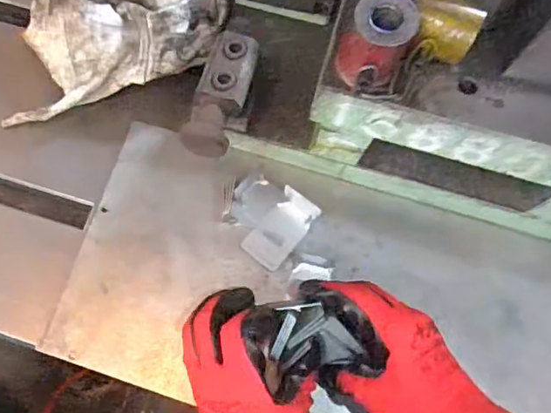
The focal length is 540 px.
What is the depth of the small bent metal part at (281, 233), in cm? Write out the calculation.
Endpoints: (305, 197), (255, 260)
Actual size ≈ 6.7 cm
Size in the image = √((305 - 255)² + (260 - 197)²) = 80 px
Distance = focal length × actual size / size in the image = 540 × 6.7 / 80 = 45.2 cm
